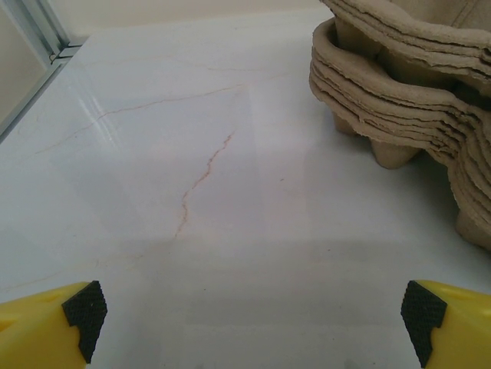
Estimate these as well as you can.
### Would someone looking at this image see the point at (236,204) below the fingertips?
No

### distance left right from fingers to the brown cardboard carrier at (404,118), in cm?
Right: 7.3 centimetres

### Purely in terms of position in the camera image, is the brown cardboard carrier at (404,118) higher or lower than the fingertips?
Higher

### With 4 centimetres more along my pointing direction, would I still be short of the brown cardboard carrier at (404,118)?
Yes

